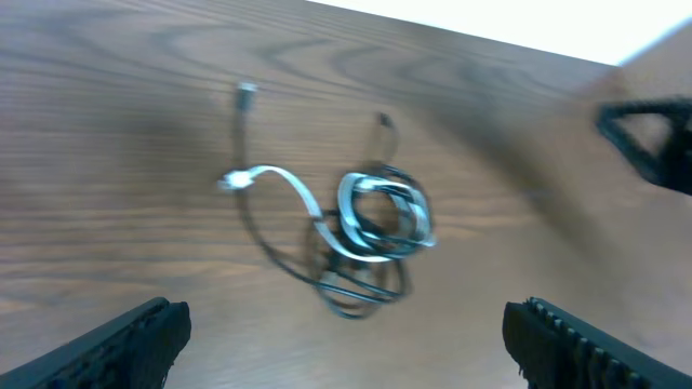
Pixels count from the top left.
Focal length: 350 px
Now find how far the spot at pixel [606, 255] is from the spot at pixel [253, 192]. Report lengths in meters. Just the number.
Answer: 0.566
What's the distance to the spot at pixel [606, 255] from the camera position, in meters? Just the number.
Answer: 0.566
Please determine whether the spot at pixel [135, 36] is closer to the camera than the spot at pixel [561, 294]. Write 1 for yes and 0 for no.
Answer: 1
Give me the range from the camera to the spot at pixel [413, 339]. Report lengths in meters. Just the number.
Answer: 0.363
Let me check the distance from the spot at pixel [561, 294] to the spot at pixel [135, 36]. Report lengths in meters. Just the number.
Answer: 0.608
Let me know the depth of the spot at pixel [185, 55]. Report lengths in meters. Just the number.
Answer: 0.367
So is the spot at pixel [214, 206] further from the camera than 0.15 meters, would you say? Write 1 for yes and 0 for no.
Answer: 1
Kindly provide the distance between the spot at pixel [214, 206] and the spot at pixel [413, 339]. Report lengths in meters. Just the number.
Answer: 0.240
